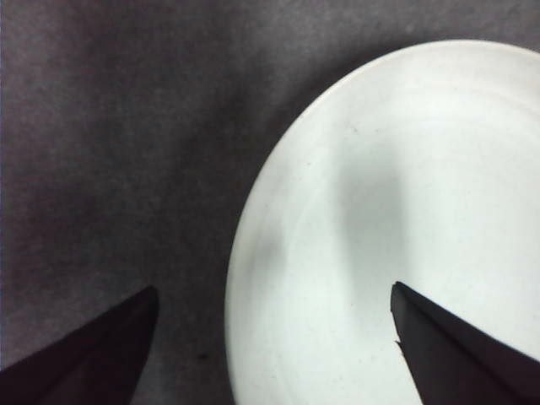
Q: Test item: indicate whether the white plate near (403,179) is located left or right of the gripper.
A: right
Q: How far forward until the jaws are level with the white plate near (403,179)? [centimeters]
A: 5.4
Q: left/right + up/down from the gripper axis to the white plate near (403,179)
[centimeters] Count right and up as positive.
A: (5.4, 2.3)
